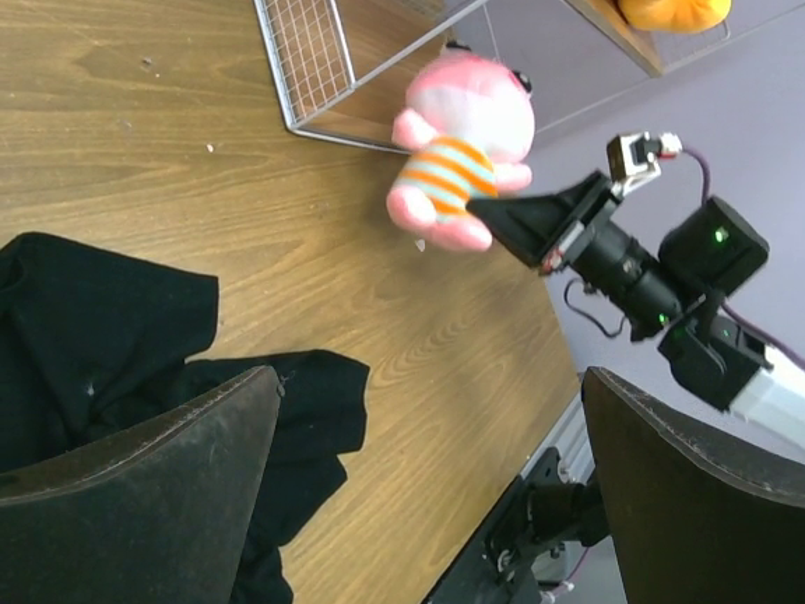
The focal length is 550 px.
Looking at this image, which object is closer to the gripper's fingertips: the pale pink stuffed toy or the black garment near x=101, y=326?
black garment

Does sliding the black garment near x=101, y=326 across to the yellow plush doll bring it closer to the camera or take it farther from the camera?
farther

In the picture, does the yellow plush doll sit to the left or to the right of the jaws of the gripper?
right

Using the yellow plush doll as the origin, is the black garment near x=101, y=326 up or down along the image's vertical axis?
down

